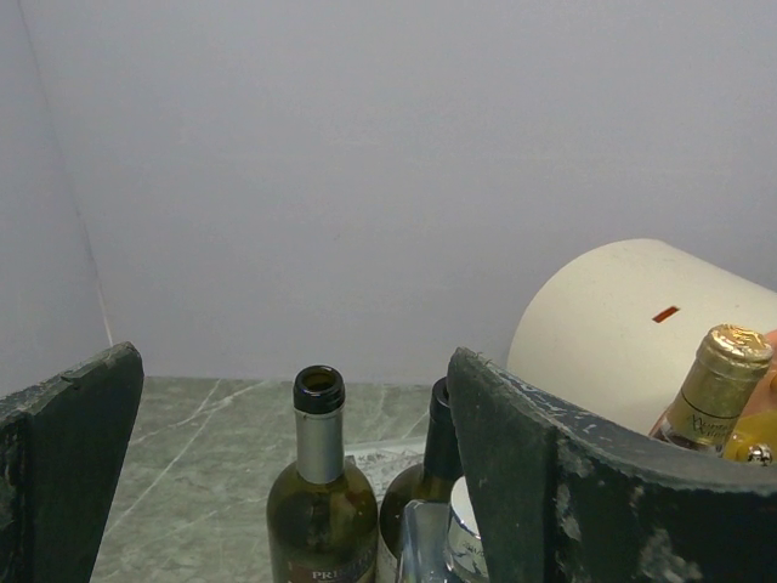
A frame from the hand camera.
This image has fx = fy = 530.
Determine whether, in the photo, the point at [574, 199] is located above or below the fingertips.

above

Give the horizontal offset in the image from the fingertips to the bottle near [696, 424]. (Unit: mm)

right by 212mm

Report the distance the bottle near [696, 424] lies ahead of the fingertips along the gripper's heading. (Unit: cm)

roughly 4.4cm

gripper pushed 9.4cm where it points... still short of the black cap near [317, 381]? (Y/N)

N

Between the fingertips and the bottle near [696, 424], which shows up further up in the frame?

the fingertips

